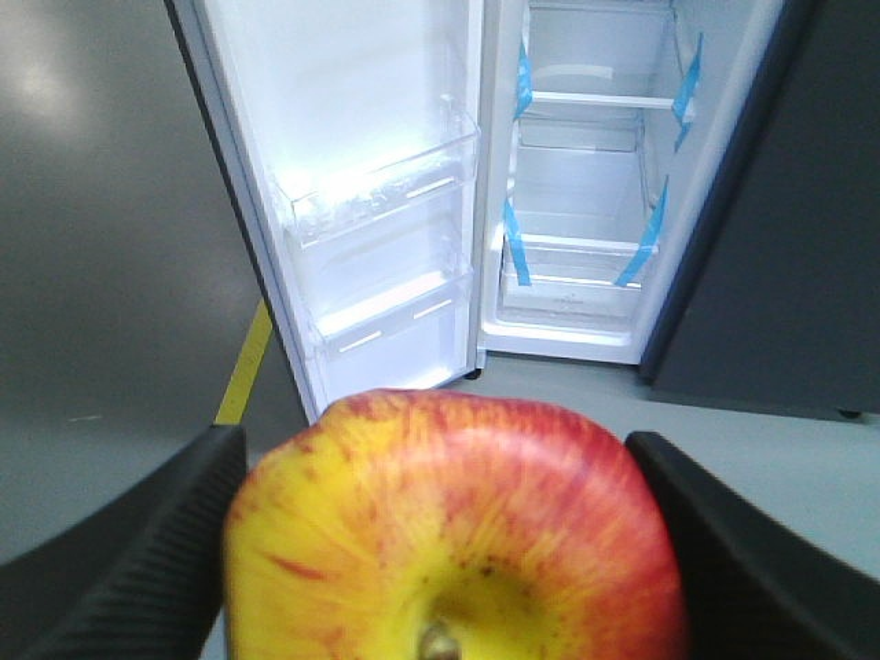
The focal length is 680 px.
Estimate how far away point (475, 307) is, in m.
1.326
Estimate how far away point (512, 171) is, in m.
1.406
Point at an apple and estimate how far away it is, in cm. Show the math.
Pixel: (454, 528)
Edge pixels: (227, 525), (664, 525)
Span in the image = 664 - 227 = 437 px
Actual span ≈ 6.0 cm
Distance from the camera = focal length * actual span / span in the image = 680 * 6.0 / 437 = 9.3 cm
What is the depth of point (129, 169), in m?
2.029
